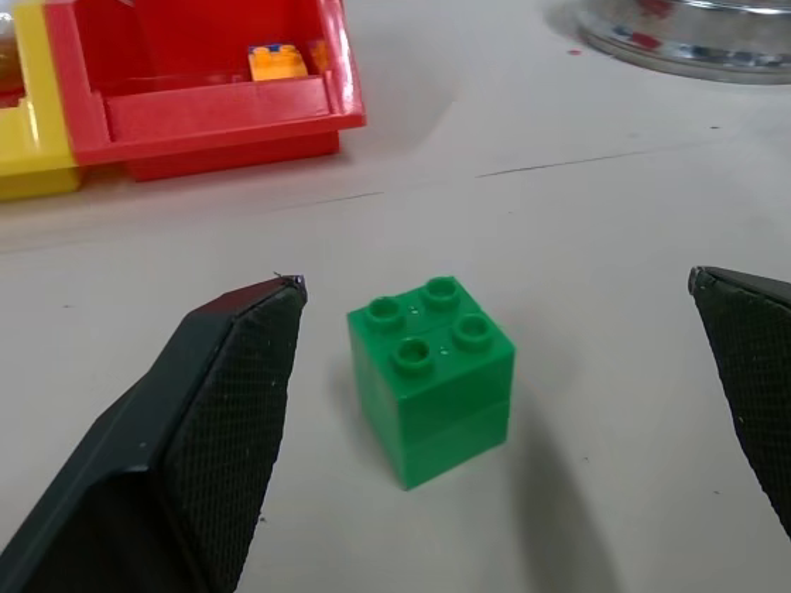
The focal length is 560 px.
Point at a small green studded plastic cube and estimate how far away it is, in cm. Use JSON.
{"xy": [428, 377], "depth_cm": 12.4}
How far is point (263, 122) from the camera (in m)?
0.241
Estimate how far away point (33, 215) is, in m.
0.238
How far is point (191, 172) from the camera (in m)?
0.263
